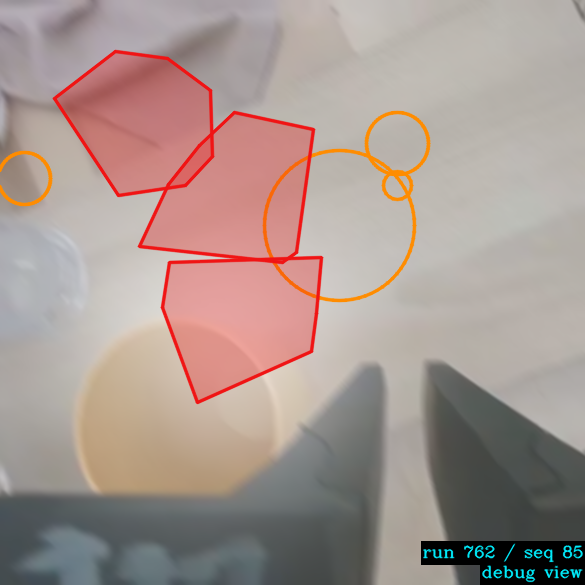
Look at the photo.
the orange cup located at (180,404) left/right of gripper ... left
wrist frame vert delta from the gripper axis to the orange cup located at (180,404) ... down 0.084 m
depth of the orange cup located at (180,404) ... 0.256 m
